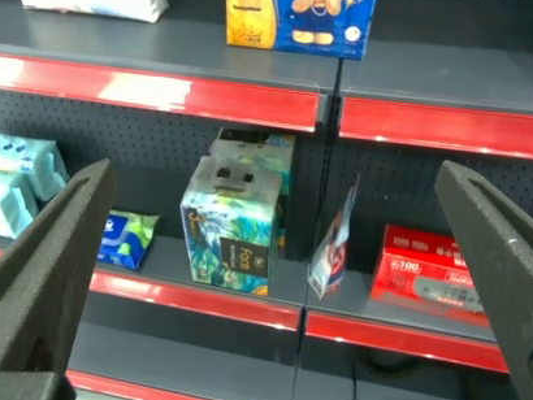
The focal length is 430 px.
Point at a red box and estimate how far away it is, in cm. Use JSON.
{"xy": [421, 274], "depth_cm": 64.7}
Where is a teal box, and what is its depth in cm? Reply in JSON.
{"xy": [230, 196], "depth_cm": 61.5}
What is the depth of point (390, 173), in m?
0.803
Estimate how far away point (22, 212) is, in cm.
80.1
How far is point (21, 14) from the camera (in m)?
0.578
